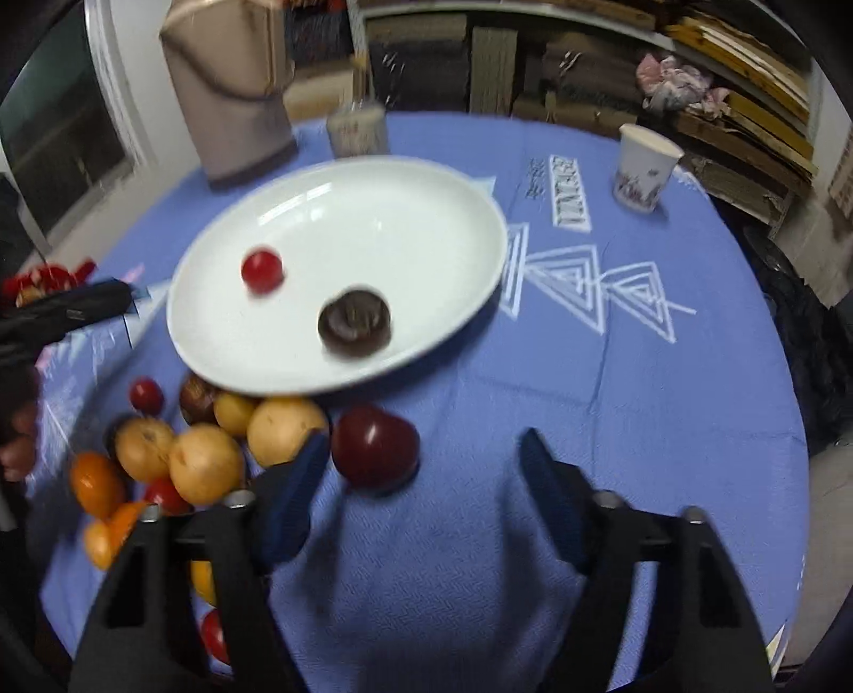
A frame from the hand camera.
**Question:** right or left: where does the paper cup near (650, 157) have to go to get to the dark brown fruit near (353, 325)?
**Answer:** Left.

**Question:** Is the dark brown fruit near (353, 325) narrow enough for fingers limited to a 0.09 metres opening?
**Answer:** Yes.

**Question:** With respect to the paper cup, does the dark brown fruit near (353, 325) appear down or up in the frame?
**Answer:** Down.

